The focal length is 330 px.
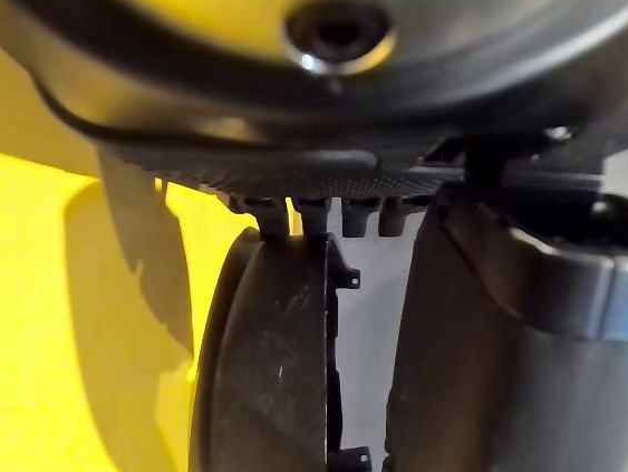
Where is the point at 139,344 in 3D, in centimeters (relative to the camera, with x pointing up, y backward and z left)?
(-2.9, -9.0, 4.6)

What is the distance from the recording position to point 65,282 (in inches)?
2.78

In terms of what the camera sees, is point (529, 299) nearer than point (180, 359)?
Yes

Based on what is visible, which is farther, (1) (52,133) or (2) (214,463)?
(2) (214,463)

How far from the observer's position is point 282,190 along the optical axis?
81mm

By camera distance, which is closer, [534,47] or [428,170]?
[534,47]

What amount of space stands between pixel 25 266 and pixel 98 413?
0.04 meters

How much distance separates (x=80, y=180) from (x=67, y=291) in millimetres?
23

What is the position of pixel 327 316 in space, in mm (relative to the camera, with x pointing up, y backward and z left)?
(-28, -115, -5)

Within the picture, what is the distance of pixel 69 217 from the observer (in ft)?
0.24

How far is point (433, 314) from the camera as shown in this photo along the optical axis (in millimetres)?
62

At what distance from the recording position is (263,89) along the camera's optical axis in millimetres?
45

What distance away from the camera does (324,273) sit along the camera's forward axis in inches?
4.73

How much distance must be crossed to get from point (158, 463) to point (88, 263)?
63mm

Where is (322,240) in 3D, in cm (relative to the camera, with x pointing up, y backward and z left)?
(-0.2, -13.1, -0.4)

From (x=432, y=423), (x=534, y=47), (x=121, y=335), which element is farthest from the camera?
(x=121, y=335)

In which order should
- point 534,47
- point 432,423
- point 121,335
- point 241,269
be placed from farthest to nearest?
point 241,269 → point 121,335 → point 432,423 → point 534,47

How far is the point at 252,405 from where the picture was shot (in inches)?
4.08

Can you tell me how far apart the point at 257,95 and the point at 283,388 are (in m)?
0.09

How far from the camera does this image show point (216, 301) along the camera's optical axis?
12.5 centimetres

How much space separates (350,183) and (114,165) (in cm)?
5.5

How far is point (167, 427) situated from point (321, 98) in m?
0.10

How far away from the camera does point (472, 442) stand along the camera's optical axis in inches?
1.93
